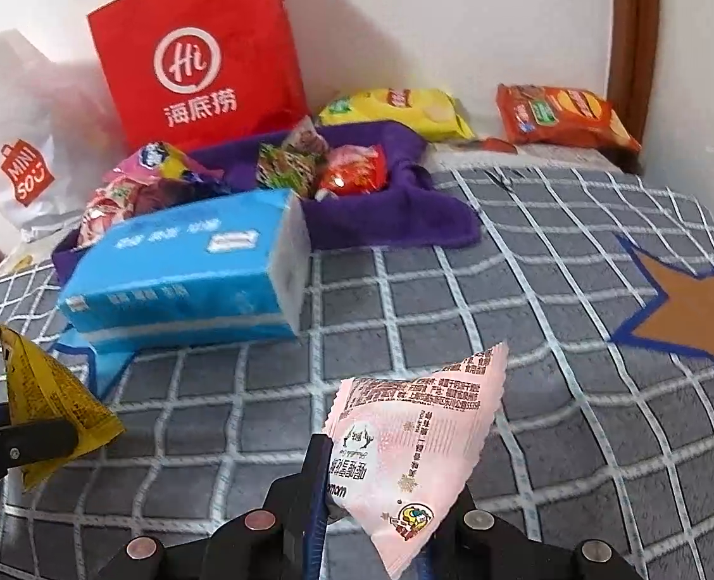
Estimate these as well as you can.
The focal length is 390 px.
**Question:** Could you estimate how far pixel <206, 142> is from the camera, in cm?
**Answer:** 44 cm

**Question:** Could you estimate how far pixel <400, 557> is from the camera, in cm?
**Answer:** 7 cm

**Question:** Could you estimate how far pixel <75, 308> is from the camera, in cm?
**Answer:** 20 cm

